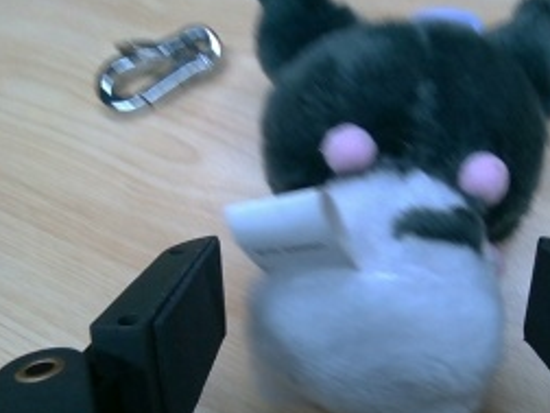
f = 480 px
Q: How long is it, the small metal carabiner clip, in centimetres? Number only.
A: 4.7
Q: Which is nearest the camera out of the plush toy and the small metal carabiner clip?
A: plush toy
